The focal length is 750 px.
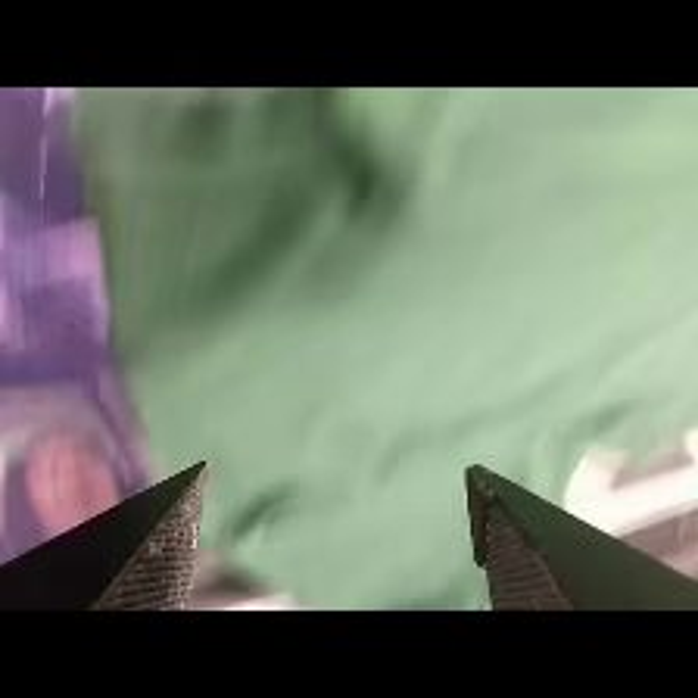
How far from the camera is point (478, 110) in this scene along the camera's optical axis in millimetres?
246

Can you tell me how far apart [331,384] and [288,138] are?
10.1cm

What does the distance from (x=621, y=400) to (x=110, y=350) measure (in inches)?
11.95

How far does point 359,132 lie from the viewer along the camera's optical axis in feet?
0.739

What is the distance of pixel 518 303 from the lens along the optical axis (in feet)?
1.036

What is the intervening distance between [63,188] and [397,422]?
0.177 m

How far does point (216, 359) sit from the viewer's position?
9.67 inches

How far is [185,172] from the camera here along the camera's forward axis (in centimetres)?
20.2

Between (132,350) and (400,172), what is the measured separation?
102 millimetres

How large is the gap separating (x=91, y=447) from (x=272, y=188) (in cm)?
10.0

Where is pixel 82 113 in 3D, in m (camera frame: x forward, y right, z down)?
(0.180, -0.059, -0.060)

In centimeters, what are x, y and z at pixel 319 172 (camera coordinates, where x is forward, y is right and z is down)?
(22.5, -0.2, -5.7)

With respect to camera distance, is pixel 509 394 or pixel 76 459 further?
pixel 509 394

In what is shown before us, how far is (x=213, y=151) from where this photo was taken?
0.203 meters

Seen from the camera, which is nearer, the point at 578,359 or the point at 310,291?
the point at 310,291

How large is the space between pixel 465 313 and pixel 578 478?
0.653 feet

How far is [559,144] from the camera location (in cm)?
27.6

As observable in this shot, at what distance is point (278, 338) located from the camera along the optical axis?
0.254 m

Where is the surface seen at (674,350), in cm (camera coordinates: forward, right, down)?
(41.8, 19.5, -0.6)

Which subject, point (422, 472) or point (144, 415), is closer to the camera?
point (144, 415)

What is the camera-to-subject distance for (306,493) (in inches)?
12.41
